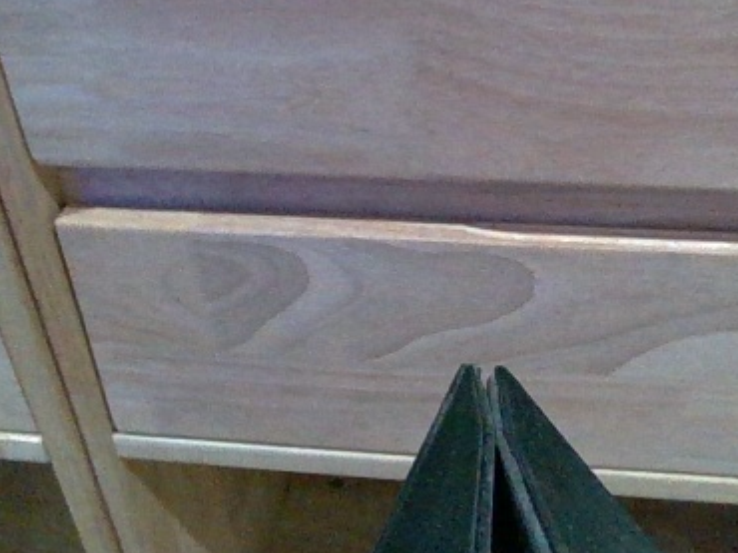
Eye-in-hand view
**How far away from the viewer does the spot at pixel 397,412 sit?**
15.5 in

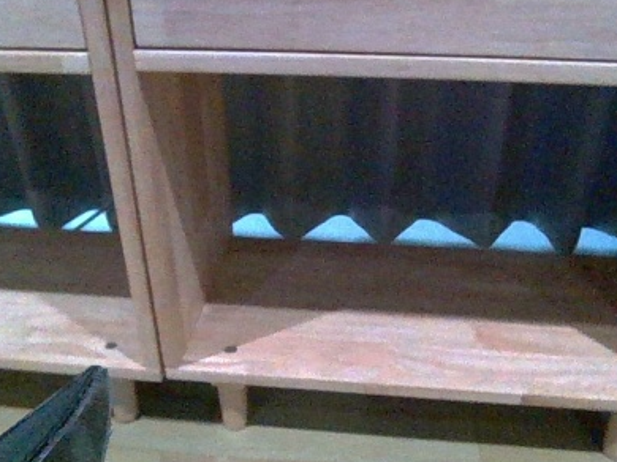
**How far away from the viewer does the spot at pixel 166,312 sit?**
27.1 in

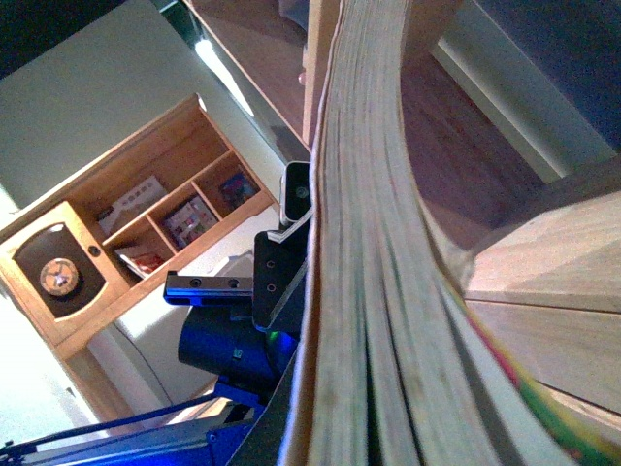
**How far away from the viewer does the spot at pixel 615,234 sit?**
13.8 in

